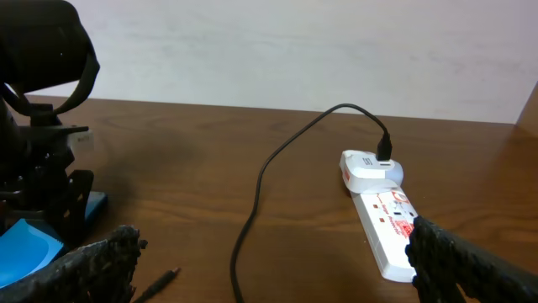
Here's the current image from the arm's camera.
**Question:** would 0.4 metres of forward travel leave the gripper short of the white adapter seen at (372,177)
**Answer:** No

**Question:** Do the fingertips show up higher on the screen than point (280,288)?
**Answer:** Yes.

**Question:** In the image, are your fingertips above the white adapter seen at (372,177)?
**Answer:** No.

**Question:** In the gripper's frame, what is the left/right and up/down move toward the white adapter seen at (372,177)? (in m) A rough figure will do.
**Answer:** The sideways and vertical offset from the gripper's axis to the white adapter seen at (372,177) is 0.13 metres right and 0.10 metres down.

